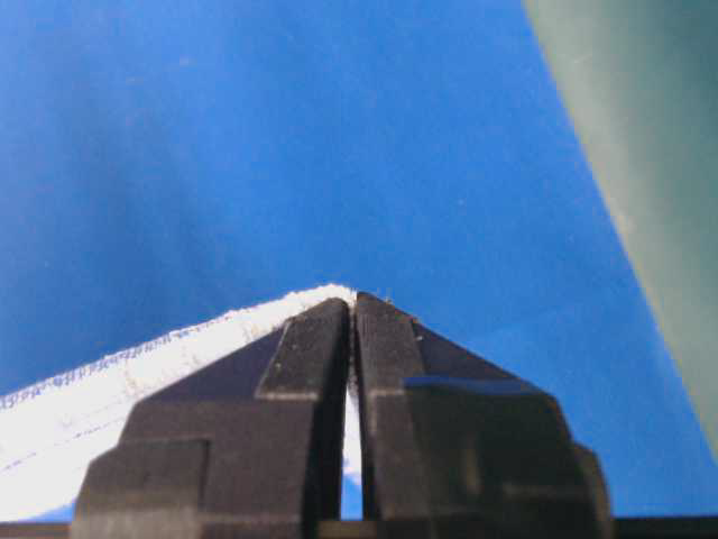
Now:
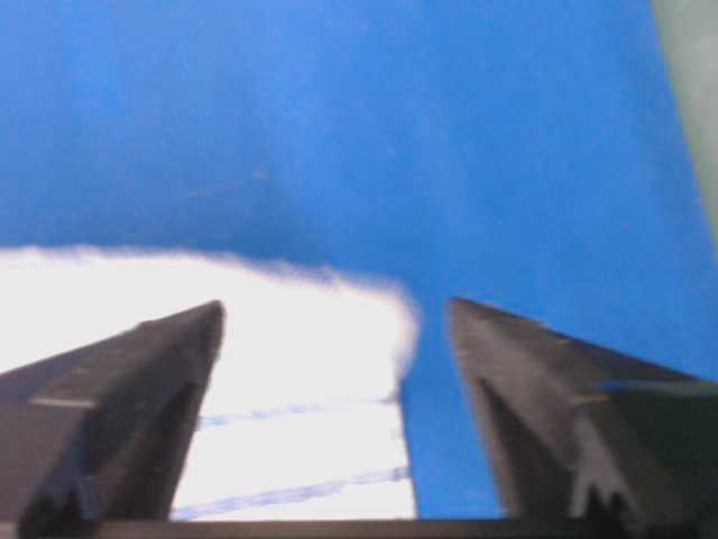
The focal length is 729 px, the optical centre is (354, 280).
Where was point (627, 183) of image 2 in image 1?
[479, 47]
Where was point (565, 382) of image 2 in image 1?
on the gripper
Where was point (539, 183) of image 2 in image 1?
[406, 51]
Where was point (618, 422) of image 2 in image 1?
on the gripper
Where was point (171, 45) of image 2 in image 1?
out of view
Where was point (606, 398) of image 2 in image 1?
on the gripper
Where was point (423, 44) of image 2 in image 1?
out of view
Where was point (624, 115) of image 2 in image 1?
out of view
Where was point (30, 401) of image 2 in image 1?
on the gripper
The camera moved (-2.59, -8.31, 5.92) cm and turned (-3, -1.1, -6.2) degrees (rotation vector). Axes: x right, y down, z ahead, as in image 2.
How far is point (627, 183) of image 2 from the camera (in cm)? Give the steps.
Same point in image 1: (479, 47)
Lens distortion: small
Without the rotation = (479, 47) rotated by (3, 1.1, 6.2) degrees = (523, 19)
Disparity in y = 19 − 183 = -164 px
Pixels from centre = 19 − 280 = -261 px
Depth = (focal length × move down − pixels from centre × move ahead) ÷ disparity = (729 × (-8.31) − (-261) × 5.92) ÷ (-164) = (-6057.99 − (-1545.12)) ÷ (-164) = -4512.87 ÷ (-164) = 27.5 cm
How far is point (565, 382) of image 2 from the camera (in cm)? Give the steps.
Same point in image 1: it moves with the camera, so can't triangulate
Depth ≈ 9.4 cm
